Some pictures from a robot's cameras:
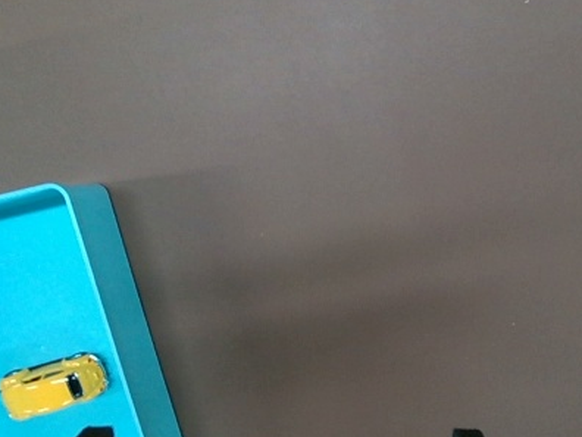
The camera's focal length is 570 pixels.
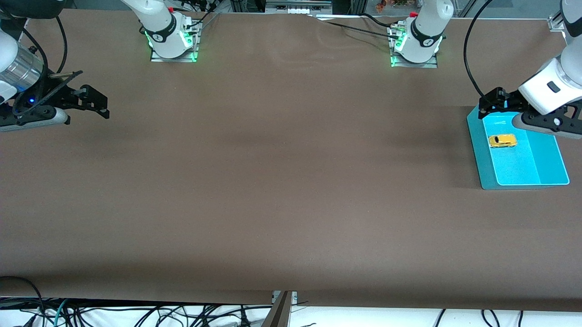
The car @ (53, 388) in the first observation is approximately 4.6 centimeters in width.
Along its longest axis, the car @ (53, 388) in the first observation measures 10.1 centimeters.
